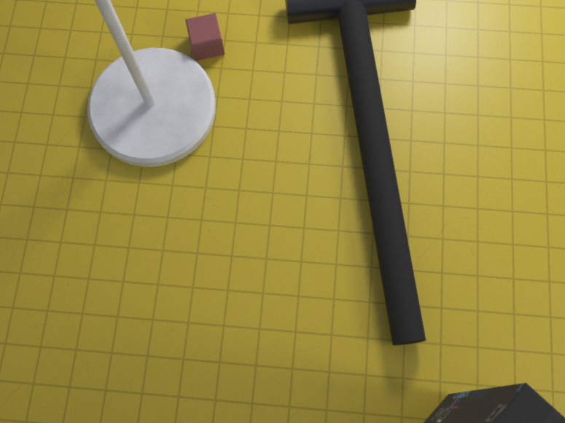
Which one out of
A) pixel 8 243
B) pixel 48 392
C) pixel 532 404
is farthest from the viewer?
pixel 8 243

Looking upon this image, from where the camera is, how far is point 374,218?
50.5 centimetres

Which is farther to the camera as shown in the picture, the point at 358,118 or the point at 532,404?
the point at 358,118

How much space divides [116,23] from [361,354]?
29.2 centimetres

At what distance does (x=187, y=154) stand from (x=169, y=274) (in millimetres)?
100

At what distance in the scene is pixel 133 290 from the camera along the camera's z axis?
0.51 metres

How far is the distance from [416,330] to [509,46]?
26.7 cm

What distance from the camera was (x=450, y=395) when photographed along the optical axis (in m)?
0.47

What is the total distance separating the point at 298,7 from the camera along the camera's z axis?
0.56m

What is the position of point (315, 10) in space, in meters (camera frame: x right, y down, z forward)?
(0.028, -0.171, 0.559)

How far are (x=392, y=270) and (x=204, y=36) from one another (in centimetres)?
24.6

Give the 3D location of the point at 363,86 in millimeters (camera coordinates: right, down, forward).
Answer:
(65, -101, 532)

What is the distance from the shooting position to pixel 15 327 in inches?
19.92

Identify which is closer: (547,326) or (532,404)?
(532,404)

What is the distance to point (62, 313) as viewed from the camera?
0.51m

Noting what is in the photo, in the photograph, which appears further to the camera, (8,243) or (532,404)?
(8,243)

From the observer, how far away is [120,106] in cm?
54.4

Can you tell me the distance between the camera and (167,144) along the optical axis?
0.53 m

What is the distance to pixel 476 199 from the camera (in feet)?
1.73

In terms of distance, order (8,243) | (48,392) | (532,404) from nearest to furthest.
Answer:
(532,404) < (48,392) < (8,243)

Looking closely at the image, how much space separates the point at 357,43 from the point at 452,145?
4.52 inches

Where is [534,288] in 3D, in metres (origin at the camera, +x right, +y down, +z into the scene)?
(0.194, 0.059, 0.505)

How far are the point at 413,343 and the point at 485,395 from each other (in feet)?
0.40
